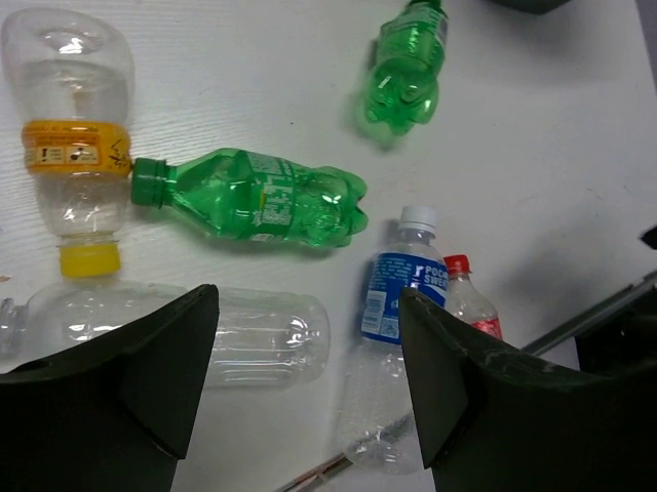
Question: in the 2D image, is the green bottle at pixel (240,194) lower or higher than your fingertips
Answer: The green bottle at pixel (240,194) is higher in the 2D image.

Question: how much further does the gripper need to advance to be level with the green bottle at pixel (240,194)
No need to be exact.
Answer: 11cm more.

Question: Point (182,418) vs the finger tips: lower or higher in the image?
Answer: In the image, point (182,418) appears lower than the finger tips.

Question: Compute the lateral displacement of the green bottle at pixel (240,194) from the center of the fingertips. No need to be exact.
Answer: Something like 5cm to the left.

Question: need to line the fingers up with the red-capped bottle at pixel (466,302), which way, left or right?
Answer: Hmm, right.

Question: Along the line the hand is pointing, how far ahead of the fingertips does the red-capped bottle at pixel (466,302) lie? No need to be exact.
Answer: Approximately 11cm.

